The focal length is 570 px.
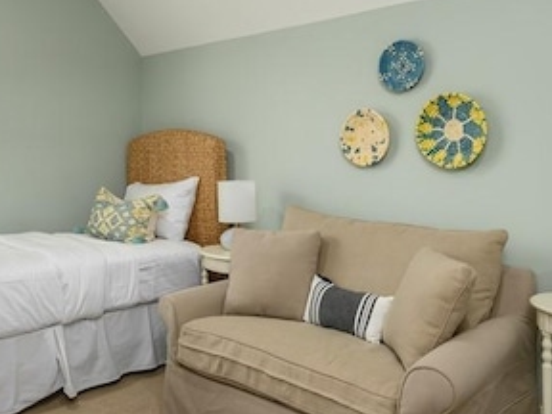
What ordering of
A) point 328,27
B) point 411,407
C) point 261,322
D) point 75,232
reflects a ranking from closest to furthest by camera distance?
point 411,407
point 261,322
point 328,27
point 75,232

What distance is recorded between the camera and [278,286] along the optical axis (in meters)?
2.77

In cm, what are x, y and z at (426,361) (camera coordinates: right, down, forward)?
(50, 50, 195)

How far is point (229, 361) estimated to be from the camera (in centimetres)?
249

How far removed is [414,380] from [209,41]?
2.92 meters

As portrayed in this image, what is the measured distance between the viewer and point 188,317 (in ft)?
9.19

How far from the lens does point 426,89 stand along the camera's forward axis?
2.94m

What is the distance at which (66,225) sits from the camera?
428 cm

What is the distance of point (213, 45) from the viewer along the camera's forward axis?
13.2ft

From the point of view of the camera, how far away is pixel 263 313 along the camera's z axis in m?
2.80

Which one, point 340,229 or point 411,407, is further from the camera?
point 340,229

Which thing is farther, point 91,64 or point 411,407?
point 91,64

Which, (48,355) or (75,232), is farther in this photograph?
(75,232)

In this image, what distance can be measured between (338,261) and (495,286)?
734 mm

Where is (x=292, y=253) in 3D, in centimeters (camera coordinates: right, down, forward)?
(8, 22, 281)

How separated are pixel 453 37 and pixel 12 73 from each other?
2.92 metres

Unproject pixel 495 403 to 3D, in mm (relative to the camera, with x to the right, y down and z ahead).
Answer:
(832, 737, 2259)

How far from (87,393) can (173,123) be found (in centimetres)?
205

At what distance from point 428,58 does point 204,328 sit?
1747 mm

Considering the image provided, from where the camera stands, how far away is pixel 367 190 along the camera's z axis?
3.24 metres

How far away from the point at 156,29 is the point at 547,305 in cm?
330

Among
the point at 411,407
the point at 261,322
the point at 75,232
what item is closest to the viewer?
the point at 411,407

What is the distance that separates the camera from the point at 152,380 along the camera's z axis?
3.43 meters
